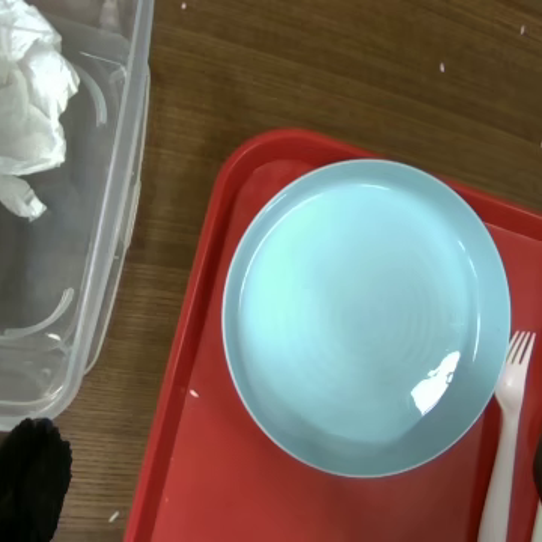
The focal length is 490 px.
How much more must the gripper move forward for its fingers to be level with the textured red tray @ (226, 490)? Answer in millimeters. 123 millimeters.
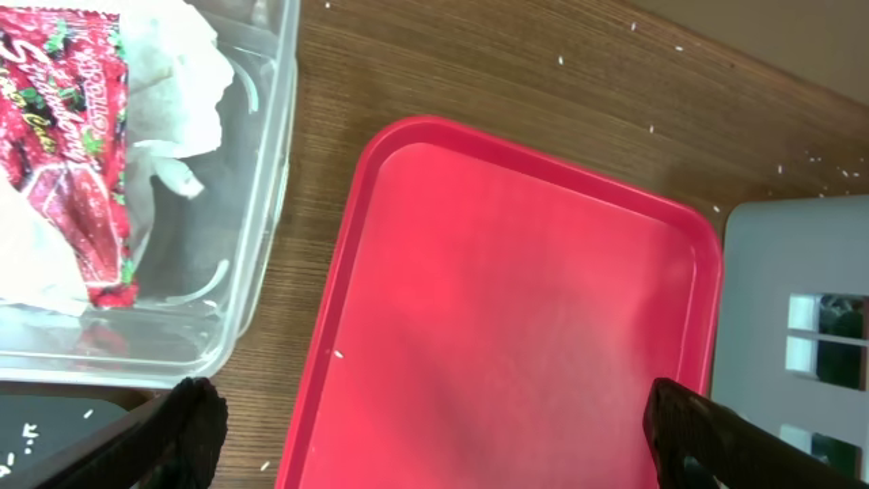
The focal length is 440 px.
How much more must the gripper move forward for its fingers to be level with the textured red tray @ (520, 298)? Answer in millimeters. 194 millimeters.
